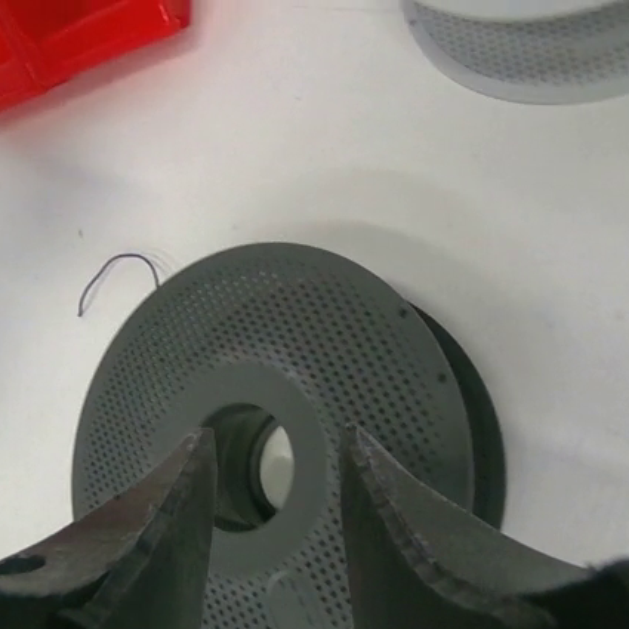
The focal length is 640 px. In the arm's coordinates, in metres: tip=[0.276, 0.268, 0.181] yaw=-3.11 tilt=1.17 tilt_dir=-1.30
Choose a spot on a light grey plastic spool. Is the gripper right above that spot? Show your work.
Light grey plastic spool: at (527, 51)
Where the gripper would land: (467, 470)
Gap right in the image ≈ 0.045 m
Gap up in the image ≈ 0.195 m
Image right, in the arm's axes = (cos(yaw), sin(yaw)) = (cos(-3.11), sin(-3.11)) = (-1.000, -0.032)
Image up, in the arm's axes = (-sin(yaw), cos(yaw)) = (0.032, -1.000)
Move = gap right × image right + gap up × image up = 0.045 × (-1.000, -0.032) + 0.195 × (0.032, -1.000) = (-0.039, -0.196) m
New position = tip + move = (0.276, 0.268) + (-0.039, -0.196) = (0.237, 0.072) m
Distance to move = √((-0.039)² + (-0.196)²) = 0.200 m
Lined up (within 0.02 m)? 0.200 ≥ 0.02, so no
